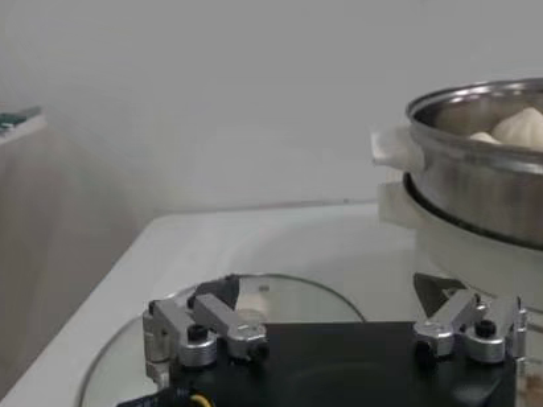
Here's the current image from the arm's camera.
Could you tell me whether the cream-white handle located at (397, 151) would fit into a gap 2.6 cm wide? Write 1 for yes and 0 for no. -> 0
